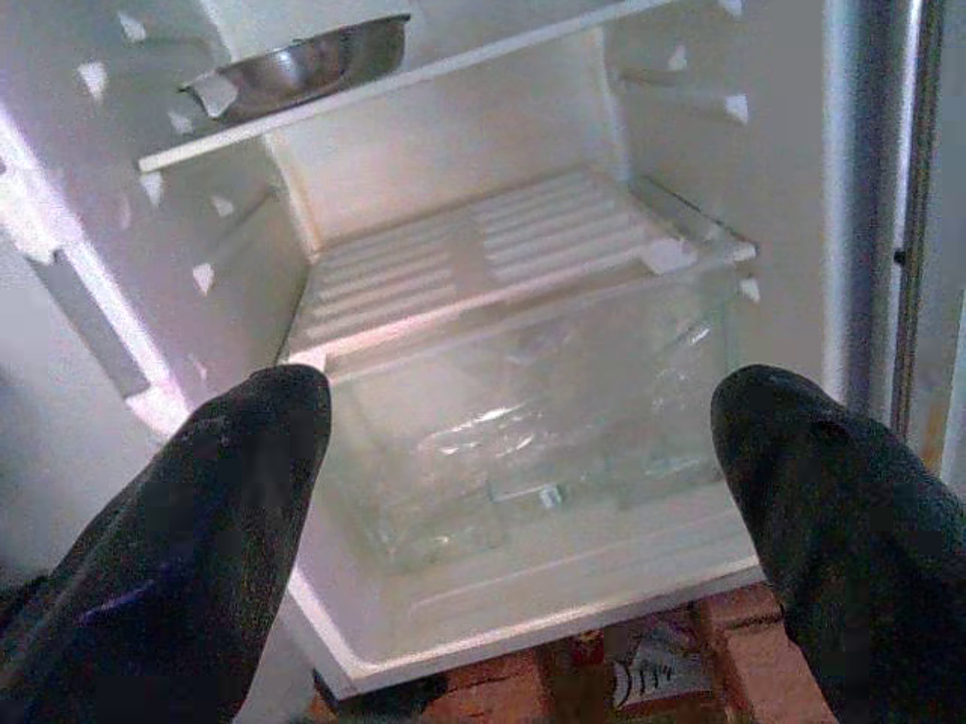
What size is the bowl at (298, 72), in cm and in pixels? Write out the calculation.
Real size ≈ 14.0 cm
Opposite edges: (199, 106), (405, 37)
Size in pixels = √((405 - 199)² + (106 - 37)²) = 217 px
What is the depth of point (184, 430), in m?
0.073
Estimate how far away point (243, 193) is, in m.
0.528
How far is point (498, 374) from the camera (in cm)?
49.2
